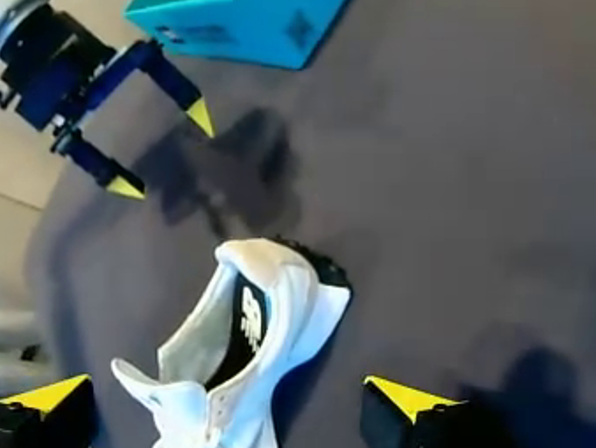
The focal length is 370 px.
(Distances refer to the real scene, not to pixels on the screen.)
Please give distance of pixel (138, 314) from pixel (320, 360). No need to be exact.
28cm
Range to pixel (36, 20)? No need to be exact.
20cm
depth from camera for pixel (521, 149)
No need to be exact.
29cm
how far away is pixel (94, 238) from pixel (521, 149)
No need to be exact.
65cm
Distance from pixel (36, 20) to pixel (263, 403)? No need to be exact.
36cm
Tell me the distance from the camera to pixel (94, 238). No need to be exact.
60cm
Roughly how much farther back than pixel (263, 403) is pixel (320, 360)? No need to be exact.
4cm
